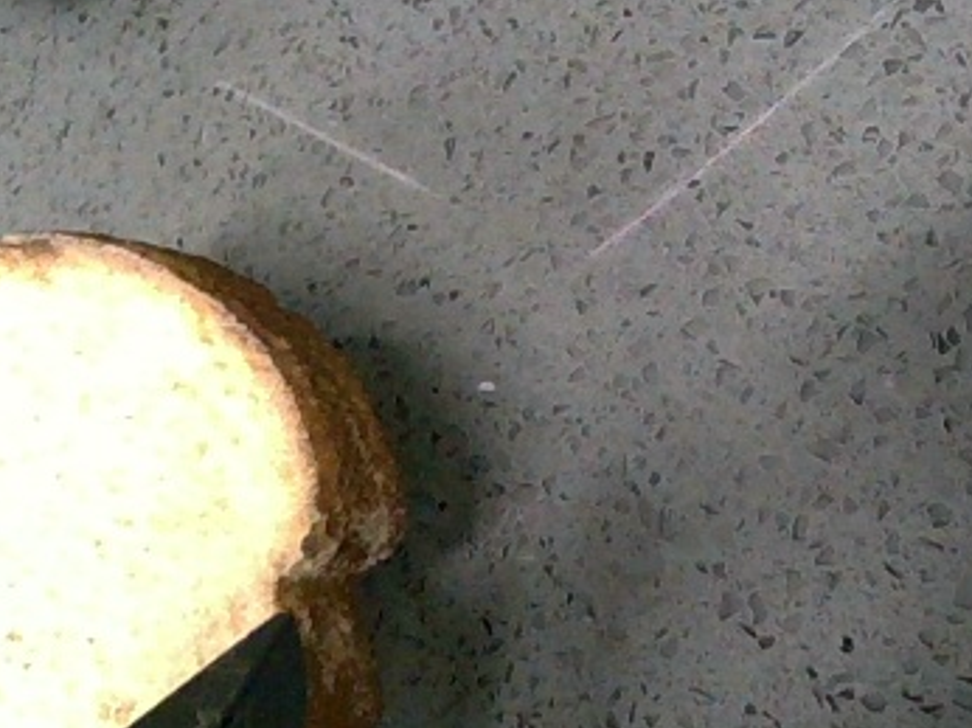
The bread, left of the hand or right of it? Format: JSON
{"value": "left"}
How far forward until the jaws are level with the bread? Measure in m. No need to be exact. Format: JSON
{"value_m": 0.04}
